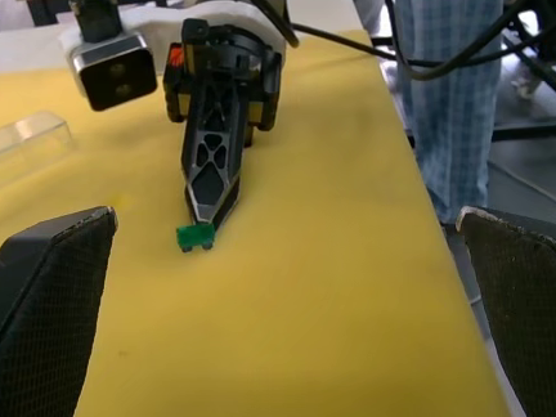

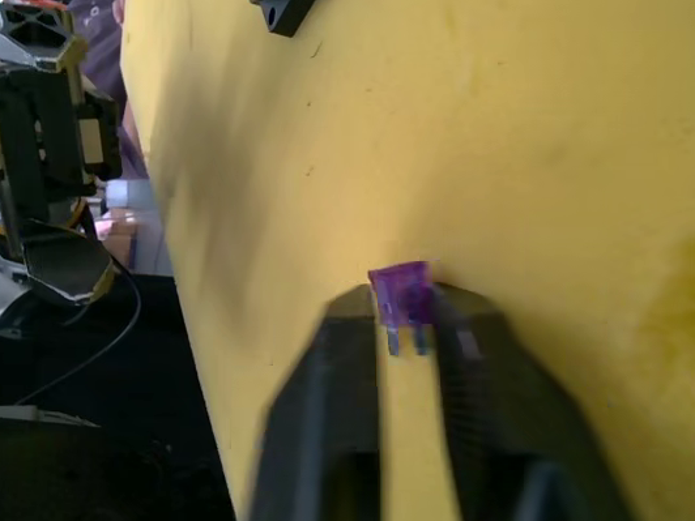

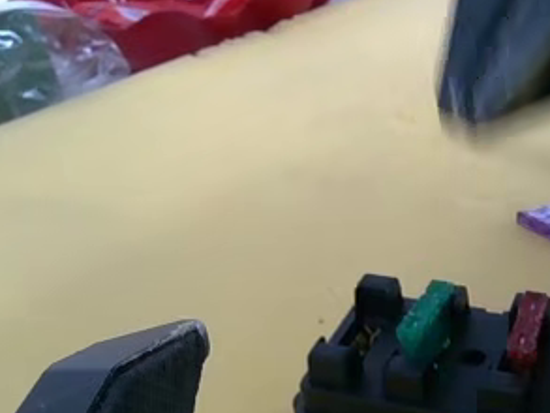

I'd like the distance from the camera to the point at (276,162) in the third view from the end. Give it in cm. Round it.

30cm

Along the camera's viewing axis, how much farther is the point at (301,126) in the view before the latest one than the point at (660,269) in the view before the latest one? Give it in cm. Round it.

9cm

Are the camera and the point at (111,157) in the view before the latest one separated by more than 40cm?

No

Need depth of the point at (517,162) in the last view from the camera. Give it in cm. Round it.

28cm

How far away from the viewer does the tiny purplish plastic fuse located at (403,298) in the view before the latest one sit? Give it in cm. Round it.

10cm

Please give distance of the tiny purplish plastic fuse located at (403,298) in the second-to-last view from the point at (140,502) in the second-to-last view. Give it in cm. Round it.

24cm

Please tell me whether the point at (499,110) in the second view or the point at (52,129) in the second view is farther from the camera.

The point at (52,129) in the second view

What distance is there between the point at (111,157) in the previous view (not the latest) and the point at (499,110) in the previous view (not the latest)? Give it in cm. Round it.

19cm

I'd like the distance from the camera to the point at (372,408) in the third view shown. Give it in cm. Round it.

14cm

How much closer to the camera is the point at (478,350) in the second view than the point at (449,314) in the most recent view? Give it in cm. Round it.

7cm

